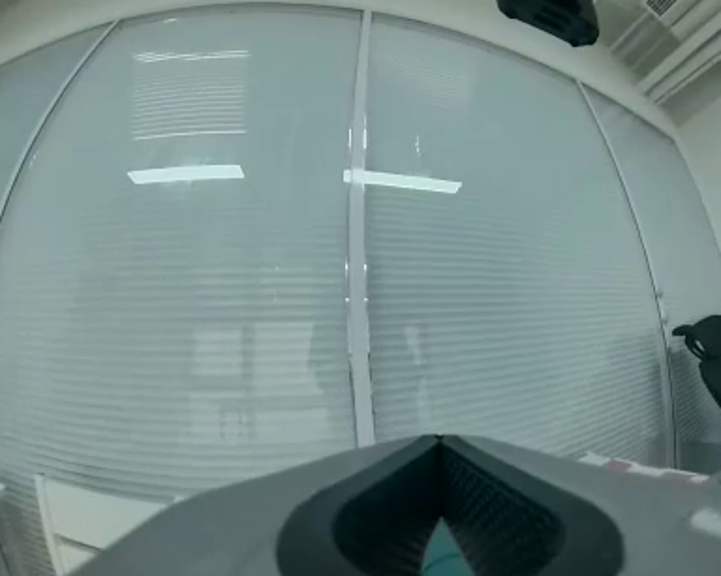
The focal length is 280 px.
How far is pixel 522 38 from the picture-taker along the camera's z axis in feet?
3.257

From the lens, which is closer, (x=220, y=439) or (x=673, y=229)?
(x=220, y=439)

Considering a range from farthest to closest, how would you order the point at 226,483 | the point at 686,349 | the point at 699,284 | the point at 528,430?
the point at 699,284, the point at 686,349, the point at 528,430, the point at 226,483

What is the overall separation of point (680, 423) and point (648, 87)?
2.195 metres

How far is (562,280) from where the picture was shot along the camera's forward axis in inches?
25.32

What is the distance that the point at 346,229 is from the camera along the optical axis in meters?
0.624

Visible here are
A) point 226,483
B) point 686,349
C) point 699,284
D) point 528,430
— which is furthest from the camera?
point 699,284

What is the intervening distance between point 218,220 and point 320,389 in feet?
1.340

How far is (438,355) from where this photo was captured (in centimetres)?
56.9

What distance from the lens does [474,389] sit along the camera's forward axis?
55.4 cm

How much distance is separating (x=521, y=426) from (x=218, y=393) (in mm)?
640

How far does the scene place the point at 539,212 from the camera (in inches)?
27.34

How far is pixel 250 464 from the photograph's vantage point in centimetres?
48.4

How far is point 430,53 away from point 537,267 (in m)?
0.870

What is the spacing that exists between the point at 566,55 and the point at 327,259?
1.742m

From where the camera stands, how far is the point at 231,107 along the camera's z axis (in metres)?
0.685

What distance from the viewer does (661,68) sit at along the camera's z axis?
89.9 centimetres

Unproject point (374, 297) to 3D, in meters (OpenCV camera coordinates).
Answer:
(0.028, 0.020, 0.592)

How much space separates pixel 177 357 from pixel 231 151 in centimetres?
47.1

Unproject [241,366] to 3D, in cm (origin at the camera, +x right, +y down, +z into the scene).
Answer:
(-22.9, 14.6, 53.0)

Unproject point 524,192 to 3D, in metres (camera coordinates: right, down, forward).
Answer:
(0.467, -0.290, 0.709)

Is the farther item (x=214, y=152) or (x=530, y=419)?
(x=214, y=152)

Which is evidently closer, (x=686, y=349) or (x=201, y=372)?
(x=201, y=372)
